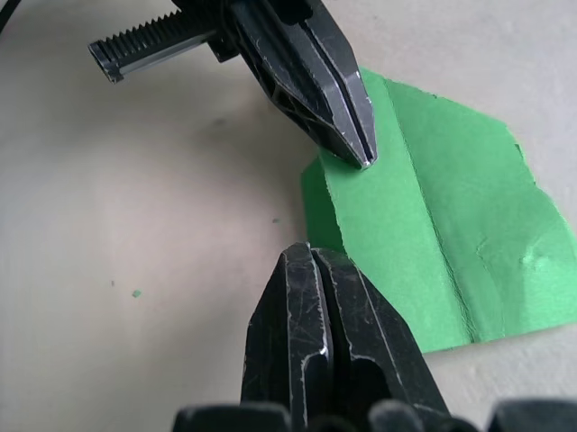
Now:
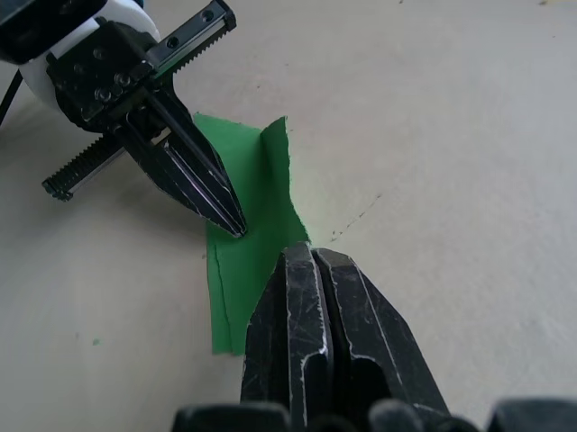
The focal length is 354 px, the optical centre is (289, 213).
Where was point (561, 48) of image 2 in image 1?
out of view
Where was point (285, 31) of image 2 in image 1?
out of view
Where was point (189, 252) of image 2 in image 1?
[247, 207]
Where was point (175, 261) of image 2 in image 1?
[229, 214]
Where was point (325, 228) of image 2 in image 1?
hidden
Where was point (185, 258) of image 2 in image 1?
[242, 213]
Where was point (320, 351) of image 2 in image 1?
on the gripper
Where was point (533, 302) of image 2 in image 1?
out of view
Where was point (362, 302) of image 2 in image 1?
on the gripper
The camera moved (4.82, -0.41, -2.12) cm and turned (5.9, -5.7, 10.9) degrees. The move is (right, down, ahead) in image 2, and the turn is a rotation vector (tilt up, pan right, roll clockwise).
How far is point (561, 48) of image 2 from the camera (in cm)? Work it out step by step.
In image 1: out of view, so can't triangulate
Depth ≈ 16.8 cm
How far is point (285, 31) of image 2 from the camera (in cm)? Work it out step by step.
In image 1: out of view, so can't triangulate
Depth ≈ 24.9 cm
